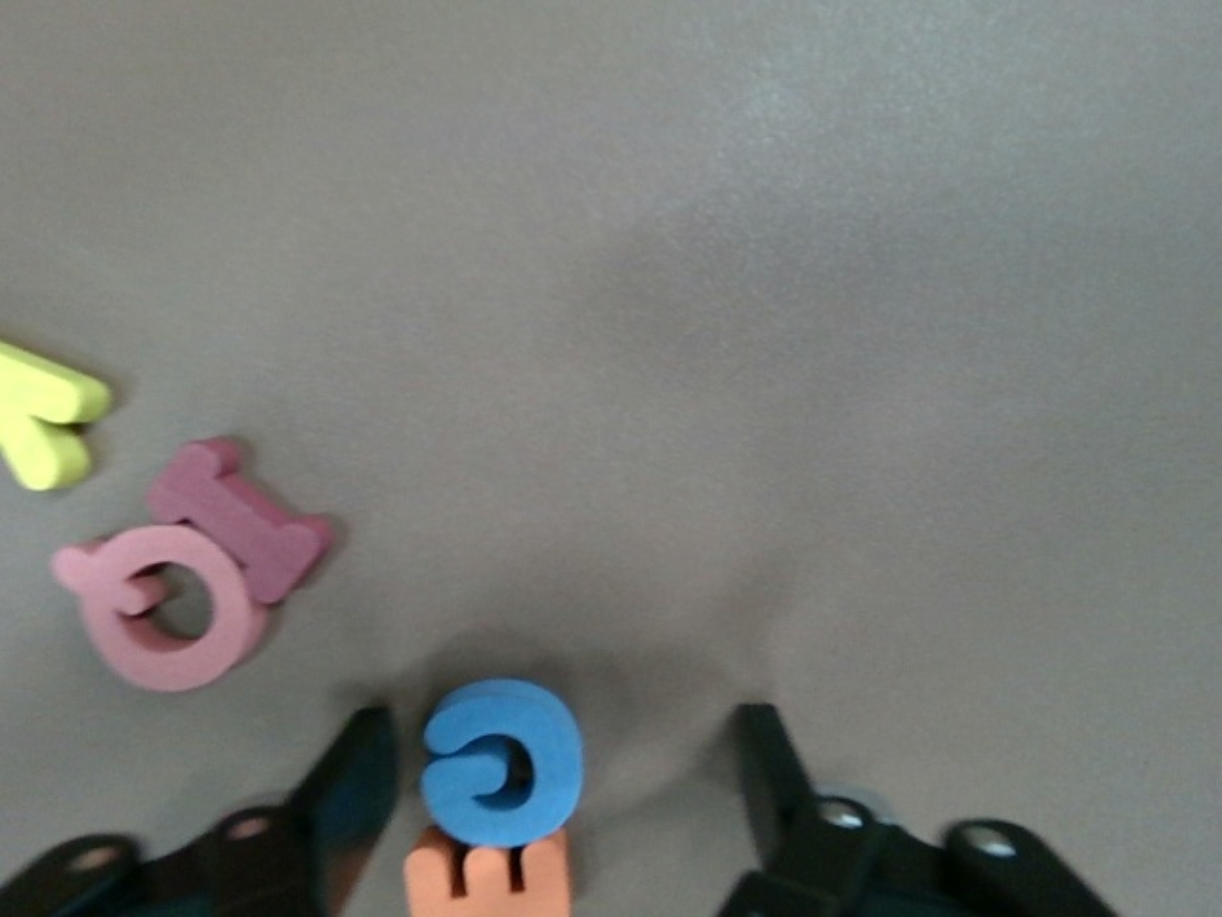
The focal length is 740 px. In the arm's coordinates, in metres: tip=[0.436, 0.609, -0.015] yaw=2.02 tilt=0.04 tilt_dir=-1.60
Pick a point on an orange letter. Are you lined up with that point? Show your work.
Orange letter: pixel (485, 879)
Going straight down, the gripper lands at: (566, 730)
Gap right in the image ≈ -0.013 m
Gap up in the image ≈ -0.017 m
Image right, in the arm's axes = (cos(yaw), sin(yaw)) = (cos(2.02), sin(2.02)) = (-0.434, 0.901)
Image up, in the arm's axes = (-sin(yaw), cos(yaw)) = (-0.901, -0.434)
Move = gap right · image right + gap up · image up = -0.013 · (-0.434, 0.901) + (-0.017) · (-0.901, -0.434) = (0.021, -0.004) m
New position = tip + move = (0.436, 0.609) + (0.021, -0.004) = (0.457, 0.605) m
Distance to move = √(0.021² + (-0.004)²) = 0.021 m
Lined up (within 0.02 m)? 0.021 ≥ 0.02, so no
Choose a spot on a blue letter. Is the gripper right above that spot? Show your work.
Blue letter: pixel (501, 759)
Going straight down, the gripper lands at: (566, 730)
Gap right in the image ≈ -0.010 m
Gap up in the image ≈ 0.006 m (as if seen from straight overhead; perspective puts the point's pixel below the landing spot)
Image right, in the arm's axes = (cos(yaw), sin(yaw)) = (cos(2.02), sin(2.02)) = (-0.434, 0.901)
Image up, in the arm's axes = (-sin(yaw), cos(yaw)) = (-0.901, -0.434)
Move = gap right · image right + gap up · image up = -0.010 · (-0.434, 0.901) + 0.006 · (-0.901, -0.434) = (-0.001, -0.012) m
New position = tip + move = (0.436, 0.609) + (-0.001, -0.012) = (0.435, 0.597) m
Distance to move = √((-0.001)² + (-0.012)²) = 0.012 m
Lined up (within 0.02 m)? 0.012 < 0.02, so yes
